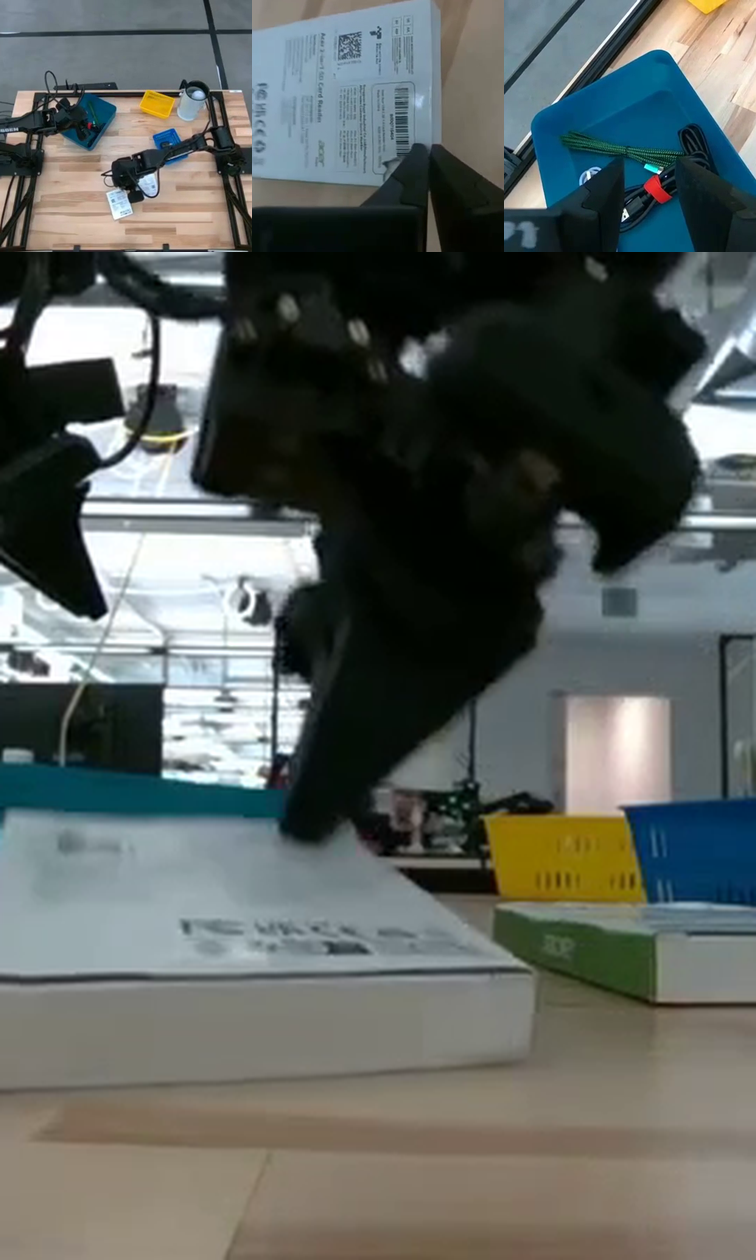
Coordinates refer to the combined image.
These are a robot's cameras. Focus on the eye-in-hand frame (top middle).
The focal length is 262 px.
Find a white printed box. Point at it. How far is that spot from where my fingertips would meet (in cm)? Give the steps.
Where the fingertips would meet: pixel (428, 153), depth ≈ 10.9 cm
White printed box: pixel (338, 95), depth ≈ 12.5 cm
Ahead = object depth - fingertip depth = 12.5 - 10.9 = 1.6 cm
Right of the fingertips ≈ -4.2 cm
Down from the fingertips ≈ -2.5 cm
Total distance = √(ahead² + right² + down²) = √(1.6² + (-4.2)² + (-2.5)²) = 5.1 cm
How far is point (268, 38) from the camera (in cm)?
14.4
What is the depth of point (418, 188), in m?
0.067
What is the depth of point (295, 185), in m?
0.148
